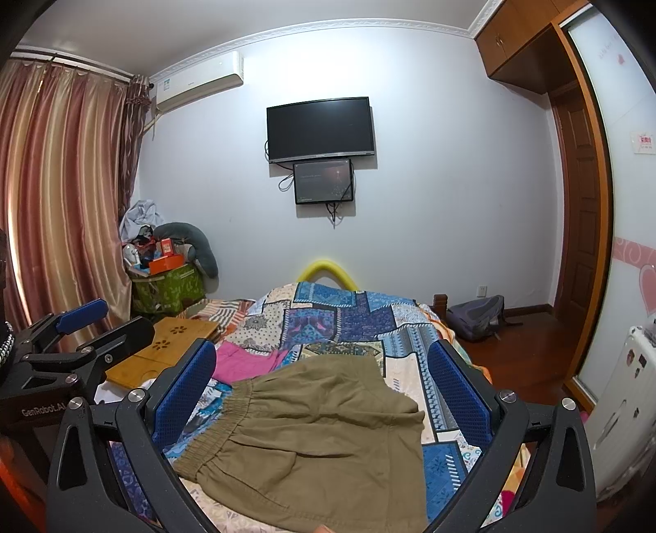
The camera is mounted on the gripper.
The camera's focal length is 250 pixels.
Query: Can you tell how far the spot at (397,320) is from the camera, in meters? Roughly is fine.
Result: 0.8
Query: Can you tell how far the spot at (509,155) is from the camera, in meters? Roughly is fine.
Result: 1.4
Query: Can you tell how far the spot at (332,86) is from the camera, in meters? Roughly is fine.
Result: 1.5
Query: Can you tell how far the spot at (324,110) is from the camera, in meters? Roughly is fine.
Result: 1.5
Query: Can you tell how far the spot at (329,366) is from the camera, in meters? Roughly is fine.
Result: 0.5
